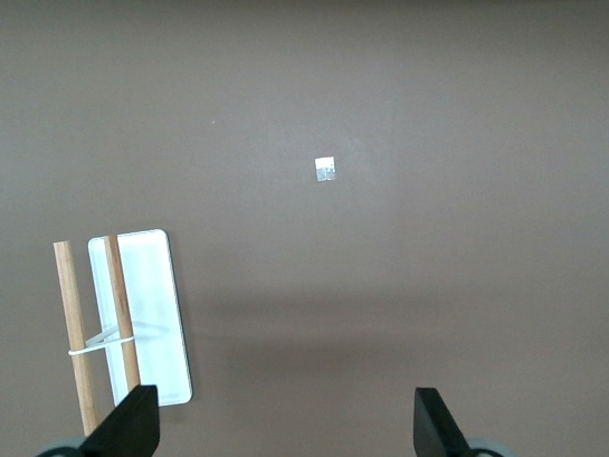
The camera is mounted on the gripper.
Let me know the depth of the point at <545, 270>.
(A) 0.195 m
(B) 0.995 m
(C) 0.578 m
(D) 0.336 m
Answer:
C
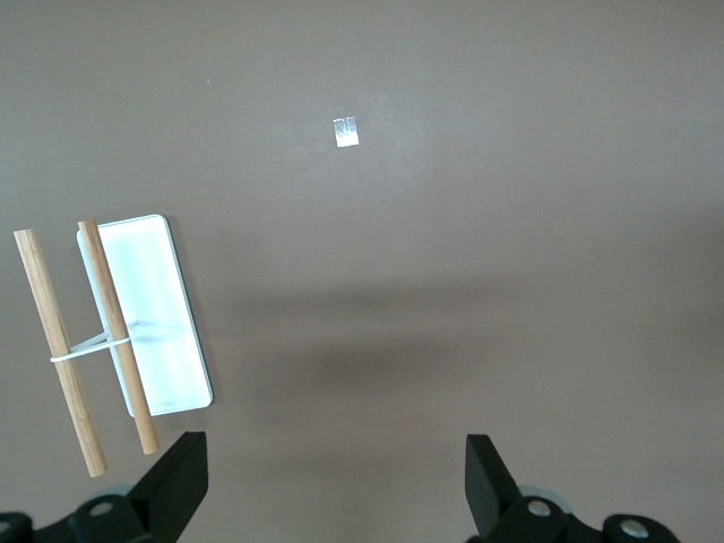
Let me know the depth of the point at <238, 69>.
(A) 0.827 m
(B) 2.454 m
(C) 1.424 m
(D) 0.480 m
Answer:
D
